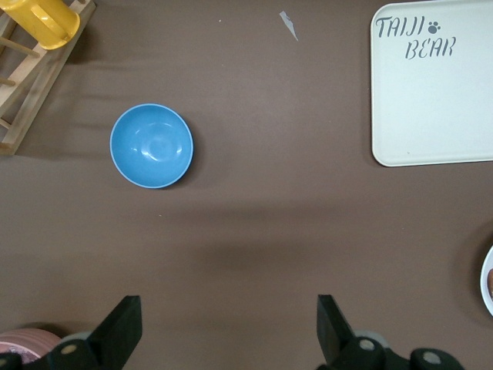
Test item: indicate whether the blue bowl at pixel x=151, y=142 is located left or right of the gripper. Left.
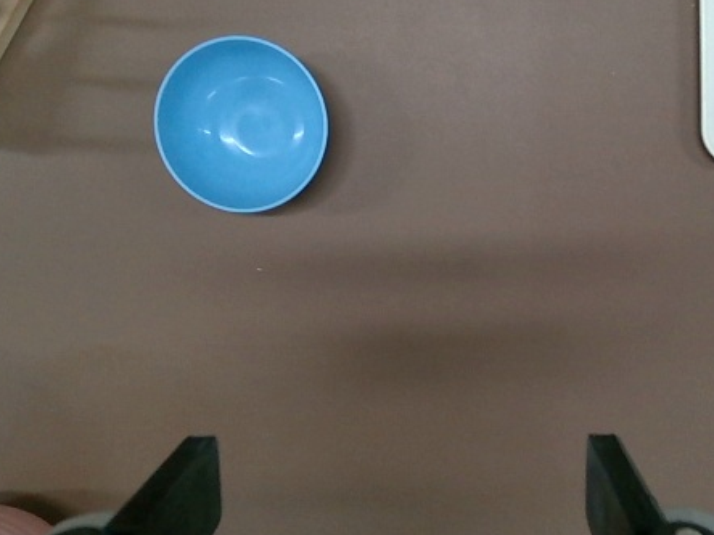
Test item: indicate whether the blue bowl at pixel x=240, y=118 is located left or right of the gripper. Left.
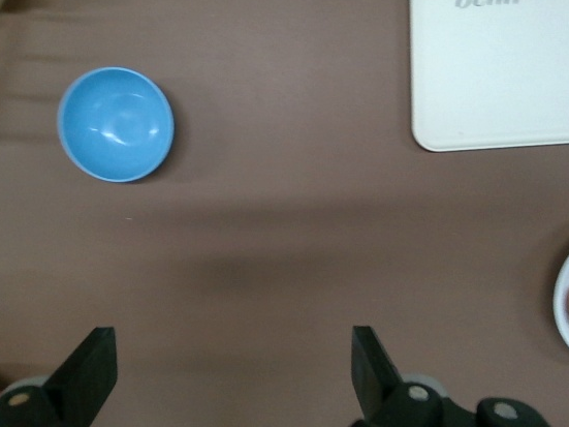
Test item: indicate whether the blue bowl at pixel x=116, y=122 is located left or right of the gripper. Left.
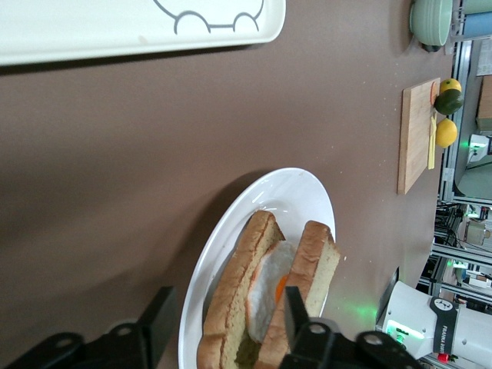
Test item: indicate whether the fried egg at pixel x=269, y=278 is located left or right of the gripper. Right.
